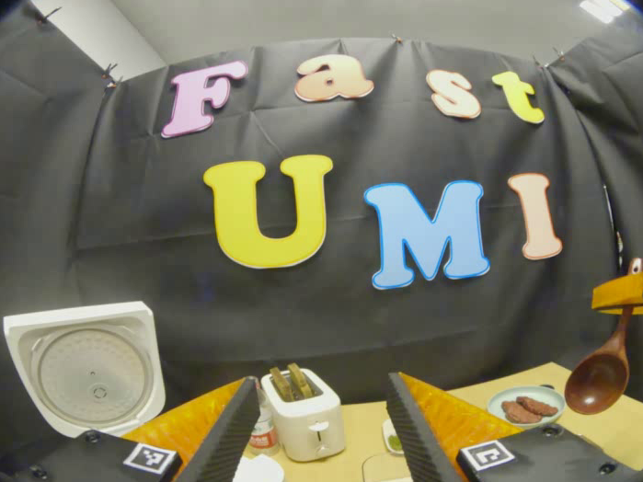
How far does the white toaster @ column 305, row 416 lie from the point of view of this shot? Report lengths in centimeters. Estimated at 46.8cm.
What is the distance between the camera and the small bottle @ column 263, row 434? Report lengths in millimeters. 491mm from the camera.
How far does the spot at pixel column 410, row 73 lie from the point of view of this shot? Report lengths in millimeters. It's roughly 825mm from the lens.
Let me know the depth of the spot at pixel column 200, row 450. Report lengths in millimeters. Close to 71mm.
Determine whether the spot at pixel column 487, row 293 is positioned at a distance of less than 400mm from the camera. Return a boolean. False
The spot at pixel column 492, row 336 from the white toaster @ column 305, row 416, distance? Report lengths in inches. About 24.4in.
